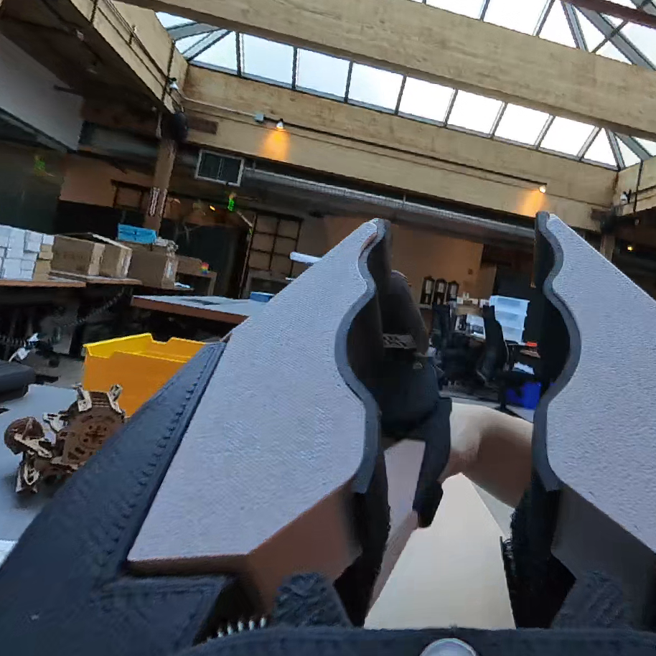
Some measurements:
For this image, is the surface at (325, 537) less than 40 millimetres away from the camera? No
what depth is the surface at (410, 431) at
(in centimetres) Depth: 35 centimetres.
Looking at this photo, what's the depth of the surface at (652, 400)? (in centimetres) Estimated at 7 centimetres.
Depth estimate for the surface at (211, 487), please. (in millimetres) About 79 millimetres.
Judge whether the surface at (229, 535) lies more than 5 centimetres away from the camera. Yes
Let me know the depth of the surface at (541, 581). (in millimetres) Close to 413 millimetres.
